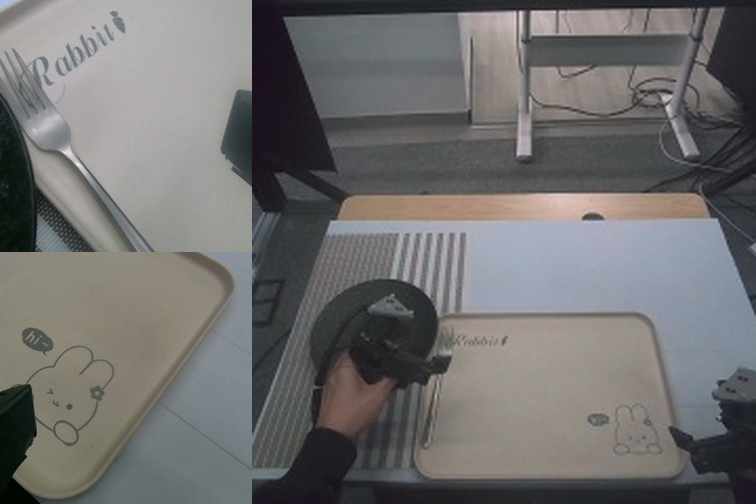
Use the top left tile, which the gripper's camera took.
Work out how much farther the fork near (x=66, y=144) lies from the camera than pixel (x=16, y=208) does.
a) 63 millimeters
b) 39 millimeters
b
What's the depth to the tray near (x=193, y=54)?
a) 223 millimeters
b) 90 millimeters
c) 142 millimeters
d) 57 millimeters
a
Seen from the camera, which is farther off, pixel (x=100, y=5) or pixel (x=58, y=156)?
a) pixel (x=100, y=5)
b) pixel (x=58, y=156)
a
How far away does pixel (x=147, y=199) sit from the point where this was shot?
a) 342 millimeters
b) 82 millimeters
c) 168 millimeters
c
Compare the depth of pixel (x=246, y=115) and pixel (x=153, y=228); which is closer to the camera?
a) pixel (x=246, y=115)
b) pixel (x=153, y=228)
a
